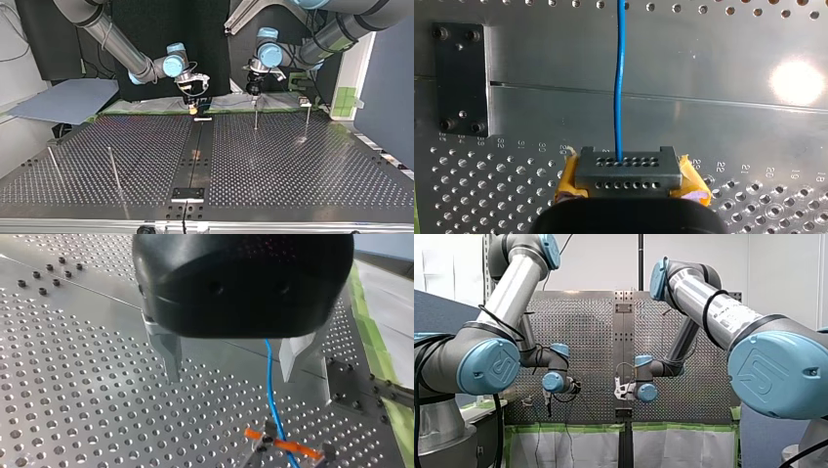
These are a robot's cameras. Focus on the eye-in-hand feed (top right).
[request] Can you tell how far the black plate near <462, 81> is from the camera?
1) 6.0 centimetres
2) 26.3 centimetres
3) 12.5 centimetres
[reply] 2)
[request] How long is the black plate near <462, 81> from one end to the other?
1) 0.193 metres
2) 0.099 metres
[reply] 2)
